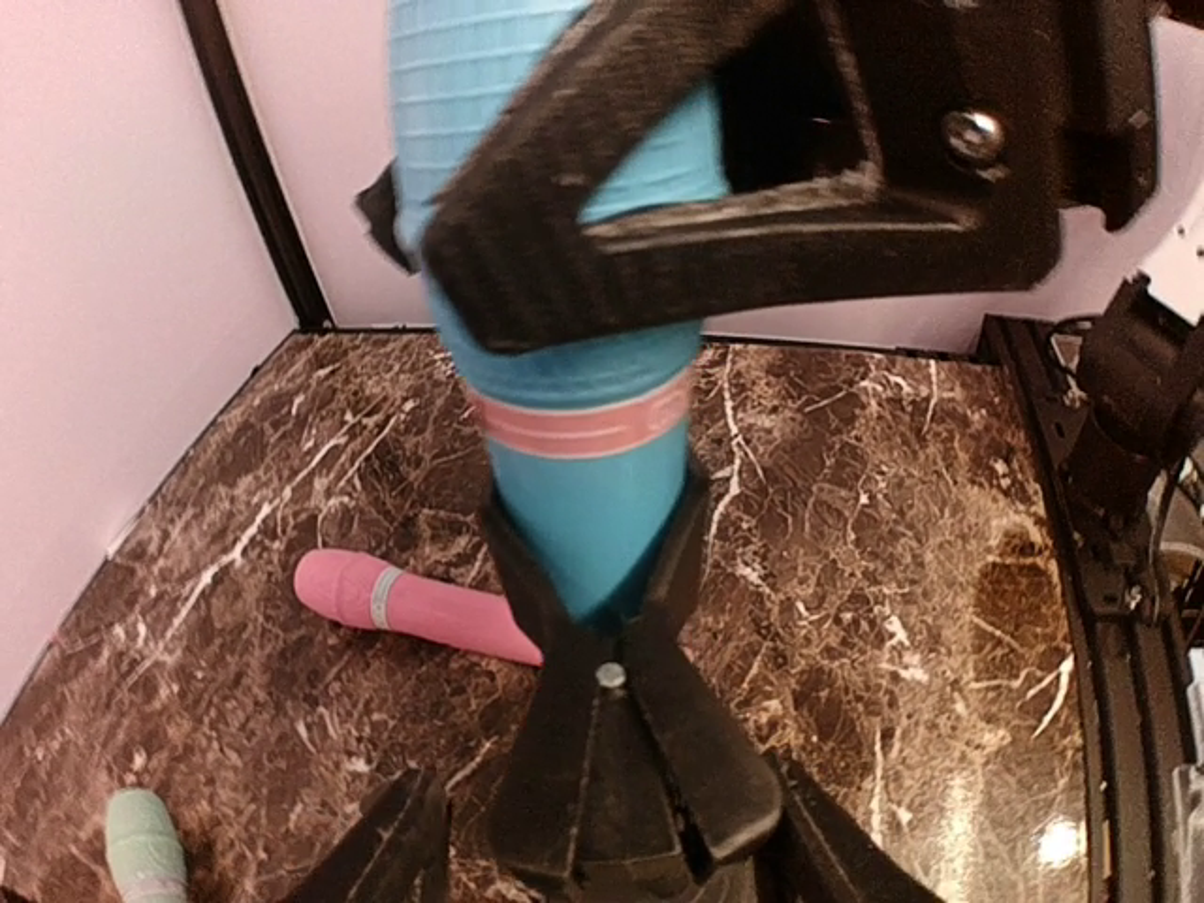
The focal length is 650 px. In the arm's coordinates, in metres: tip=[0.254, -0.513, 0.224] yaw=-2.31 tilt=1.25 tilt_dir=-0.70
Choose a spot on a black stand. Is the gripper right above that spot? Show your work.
Black stand: at (610, 751)
Going straight down, the gripper lands at: (602, 796)
Gap right in the image ≈ 0.004 m
Gap up in the image ≈ 0.002 m
Image right, in the arm's axes = (cos(yaw), sin(yaw)) = (cos(-2.31), sin(-2.31)) = (-0.674, -0.739)
Image up, in the arm's axes = (-sin(yaw), cos(yaw)) = (0.739, -0.674)
Move = gap right × image right + gap up × image up = 0.004 × (-0.674, -0.739) + 0.002 × (0.739, -0.674) = (-0.001, -0.004) m
Goal = tip + move = (0.254, -0.513) + (-0.001, -0.004) = (0.253, -0.517) m
Distance to move = √((-0.001)² + (-0.004)²) = 0.004 m
Lined up (within 0.02 m)? 0.004 < 0.02, so yes
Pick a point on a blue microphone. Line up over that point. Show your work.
Blue microphone: at (574, 520)
Going straight down, the gripper lands at: (602, 796)
Gap right in the image ≈ 0.000 m
Gap up in the image ≈ 0.035 m
Image right, in the arm's axes = (cos(yaw), sin(yaw)) = (cos(-2.31), sin(-2.31)) = (-0.674, -0.739)
Image up, in the arm's axes = (-sin(yaw), cos(yaw)) = (0.739, -0.674)
Move = gap right × image right + gap up × image up = 0.000 × (-0.674, -0.739) + 0.035 × (0.739, -0.674) = (0.026, -0.024) m
Goal = tip + move = (0.254, -0.513) + (0.026, -0.024) = (0.280, -0.537) m
Distance to move = √(0.026² + (-0.024)²) = 0.035 m
Already lined up (within 0.02 m)? 0.035 ≥ 0.02, so no
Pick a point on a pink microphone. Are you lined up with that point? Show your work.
Pink microphone: at (422, 606)
Going straight down, the gripper lands at: (602, 796)
Gap right in the image ≈ -0.117 m
Gap up in the image ≈ 0.164 m
Image right, in the arm's axes = (cos(yaw), sin(yaw)) = (cos(-2.31), sin(-2.31)) = (-0.674, -0.739)
Image up, in the arm's axes = (-sin(yaw), cos(yaw)) = (0.739, -0.674)
Move = gap right × image right + gap up × image up = -0.117 × (-0.674, -0.739) + 0.164 × (0.739, -0.674) = (0.200, -0.024) m
Goal = tip + move = (0.254, -0.513) + (0.200, -0.024) = (0.454, -0.537) m
Distance to move = √(0.200² + (-0.024)²) = 0.201 m
Lined up (within 0.02 m)? 0.201 ≥ 0.02, so no
